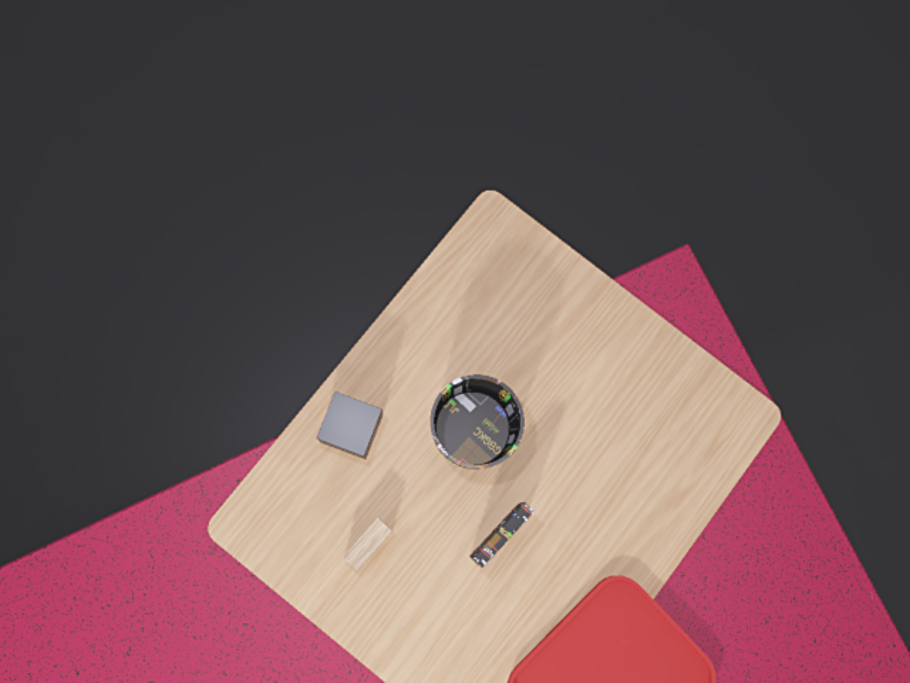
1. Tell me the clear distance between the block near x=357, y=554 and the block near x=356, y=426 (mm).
55
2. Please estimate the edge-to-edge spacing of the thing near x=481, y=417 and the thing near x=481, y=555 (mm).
41
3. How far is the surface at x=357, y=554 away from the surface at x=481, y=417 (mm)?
175
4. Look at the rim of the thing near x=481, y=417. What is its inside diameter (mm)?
78
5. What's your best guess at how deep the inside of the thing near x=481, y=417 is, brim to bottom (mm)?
65
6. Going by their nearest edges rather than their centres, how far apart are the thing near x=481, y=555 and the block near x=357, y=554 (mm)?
76
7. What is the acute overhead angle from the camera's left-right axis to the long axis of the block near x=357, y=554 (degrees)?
49
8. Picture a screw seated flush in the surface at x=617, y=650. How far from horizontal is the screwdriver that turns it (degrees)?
90
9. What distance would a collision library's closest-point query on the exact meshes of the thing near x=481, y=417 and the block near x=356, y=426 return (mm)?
45
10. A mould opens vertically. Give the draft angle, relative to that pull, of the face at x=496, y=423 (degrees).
90
